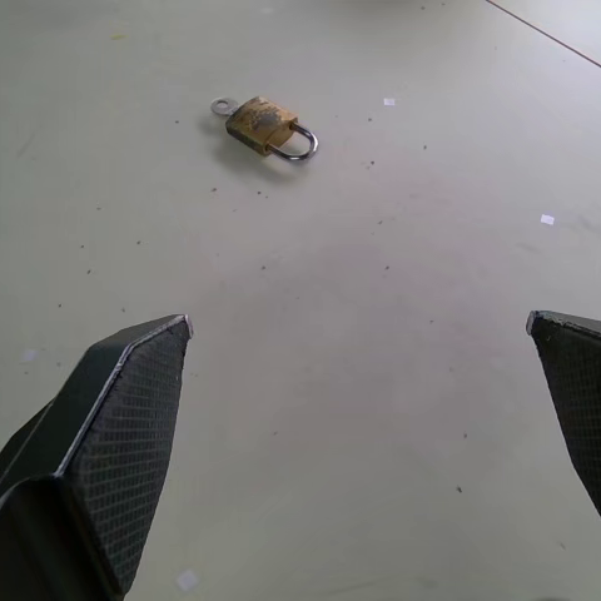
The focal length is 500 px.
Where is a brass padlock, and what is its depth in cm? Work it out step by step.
Location: (261, 124)
Edge pixels: (253, 149), (276, 104)
Size in the image = sqrt((276 - 253)^2 + (149 - 104)^2) = 51 px
Actual size: about 2.3 cm
Depth = focal length * actual size / size in the image = 500 * 2.3 / 51 = 22.5 cm
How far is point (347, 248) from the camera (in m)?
0.19
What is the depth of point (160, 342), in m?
0.09
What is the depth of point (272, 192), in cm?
20.8
